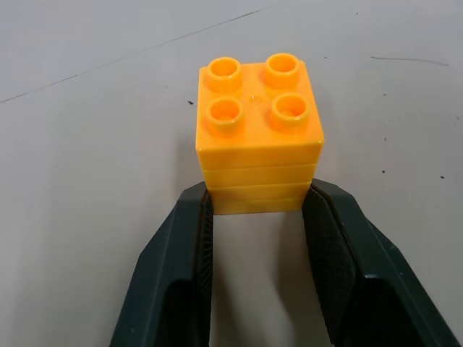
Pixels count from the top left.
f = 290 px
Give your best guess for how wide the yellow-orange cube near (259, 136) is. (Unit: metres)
0.033m

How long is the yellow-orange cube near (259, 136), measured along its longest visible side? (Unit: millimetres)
48mm

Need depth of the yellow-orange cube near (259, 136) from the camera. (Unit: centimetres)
7.4cm

